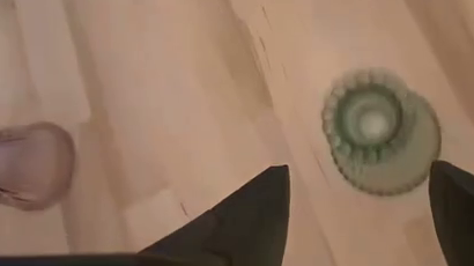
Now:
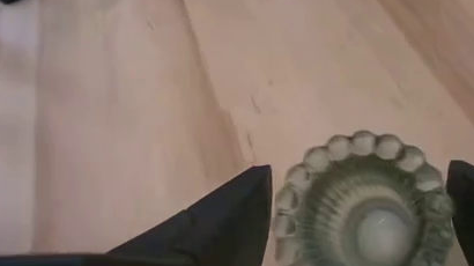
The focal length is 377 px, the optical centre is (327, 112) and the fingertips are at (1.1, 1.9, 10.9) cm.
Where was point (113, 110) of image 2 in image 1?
[139, 8]
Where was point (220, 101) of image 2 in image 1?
[235, 10]
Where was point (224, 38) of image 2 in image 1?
out of view
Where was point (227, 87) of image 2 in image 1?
out of view
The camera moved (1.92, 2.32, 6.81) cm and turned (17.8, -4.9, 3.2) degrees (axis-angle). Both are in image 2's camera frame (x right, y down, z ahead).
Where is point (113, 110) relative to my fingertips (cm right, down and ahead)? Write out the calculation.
Same point in image 1: (139, 8)
Lens distortion: small
Corrected for the turn = (139, 8) rotated by (-17.8, 4.9, -3.2) degrees = (181, 138)
Shift in x = 181 − 113 = 68 px
Pixels from centre = 181 − 327 = -146 px
Depth = (focal length × move right − pixels from centre × move ahead) ÷ shift = (377 × 1.92 − (-146) × 6.81) ÷ 68 = (723.84 − (-994.26)) ÷ 68 = 1718.1 ÷ 68 = 25.3 cm
Right of the camera ≈ -14.5 cm
Down from the camera ≈ -0.2 cm
From the fingertips = (right, down, depth) − fingertips = (-14.5, -0.2, 25.3) − (1.1, 1.9, 10.9) = (-15.6, -2.1, 14.4) cm
Would closing now pinch that exact spot? no
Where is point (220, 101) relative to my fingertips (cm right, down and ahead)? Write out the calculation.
Same point in image 1: (235, 10)
Lens distortion: small
Corrected for the turn = (235, 10) rotated by (-17.8, 4.9, -3.2) degrees = (269, 134)
Shift in x = 269 − 220 = 49 px
Pixels from centre = 269 − 327 = -58 px
Depth = (focal length × move right − pixels from centre × move ahead) ÷ shift = (377 × 1.92 − (-58) × 6.81) ÷ 49 = (723.84 − (-394.98)) ÷ 49 = 1118.82 ÷ 49 = 22.8 cm
Right of the camera = (x − centre x) × depth ÷ focal length = (220 − 327) × 22.8 ÷ 377 = -6.5 cm
Down from the camera = (y − centre y) × depth ÷ focal length = (101 − 112) × 22.8 ÷ 377 = -0.7 cm
From the fingertips = (right, down, depth) − fingertips = (-6.5, -0.7, 22.8) − (1.1, 1.9, 10.9) = (-7.6, -2.6, 11.9) cm
Would closing now pinch that exact spot? no
